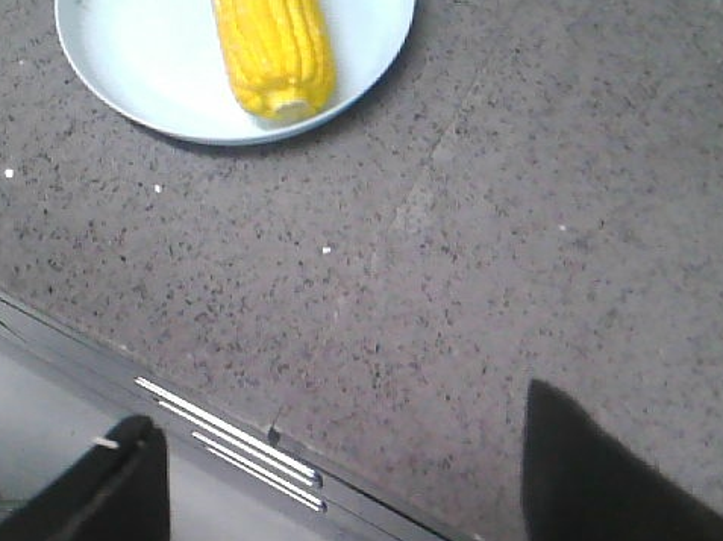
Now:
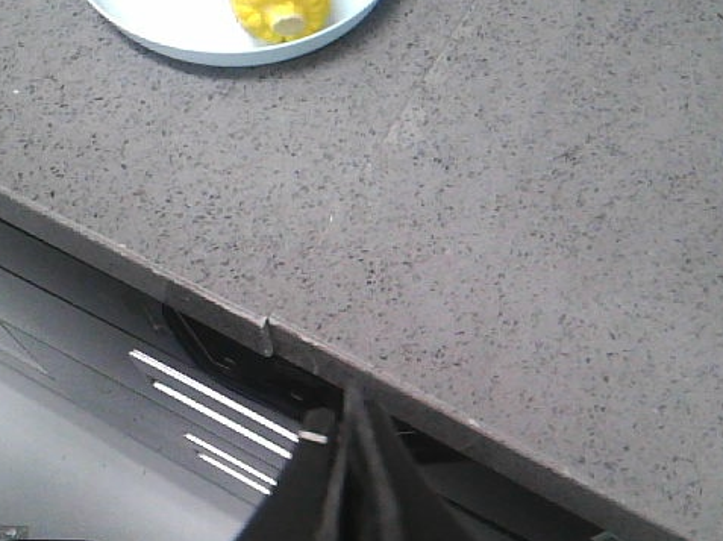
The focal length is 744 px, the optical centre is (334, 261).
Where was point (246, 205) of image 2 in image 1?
[248, 301]
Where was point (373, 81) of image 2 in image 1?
[379, 158]
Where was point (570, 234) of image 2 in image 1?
[581, 331]
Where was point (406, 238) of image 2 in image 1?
[413, 337]
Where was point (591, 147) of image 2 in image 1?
[605, 233]
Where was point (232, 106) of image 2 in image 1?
[233, 188]
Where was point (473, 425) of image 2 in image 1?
[479, 540]
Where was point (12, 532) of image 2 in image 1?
hidden
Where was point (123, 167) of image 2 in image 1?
[122, 259]
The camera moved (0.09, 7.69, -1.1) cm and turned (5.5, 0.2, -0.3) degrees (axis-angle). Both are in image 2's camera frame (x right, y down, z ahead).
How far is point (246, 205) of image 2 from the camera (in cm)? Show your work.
In image 1: (248, 301)
Lens distortion: small
Without the rotation = (248, 301) rotated by (-5.5, -0.2, 0.3) degrees = (244, 373)
Parallax in y = 373 - 205 = 168 px
Pixels from centre = 373 - 261 = 112 px
Depth = (focal length * move down - pixels from centre * move ahead) / parallax = (744 * 7.69 - 112 * (-1.1)) / 168 = (5721.36 - (-123.2)) / 168 = 5844.56 / 168 = 34.8 cm
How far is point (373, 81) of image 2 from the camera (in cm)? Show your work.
In image 1: (379, 158)
Lens distortion: small
Without the rotation = (379, 158) rotated by (-5.5, -0.2, 0.3) degrees = (376, 230)
Parallax in y = 230 - 81 = 149 px
Pixels from centre = 230 - 261 = -31 px
Depth = (focal length * move down - pixels from centre * move ahead) / parallax = (744 * 7.69 - (-31) * (-1.1)) / 149 = (5721.36 - 34.1) / 149 = 5687.26 / 149 = 38.2 cm
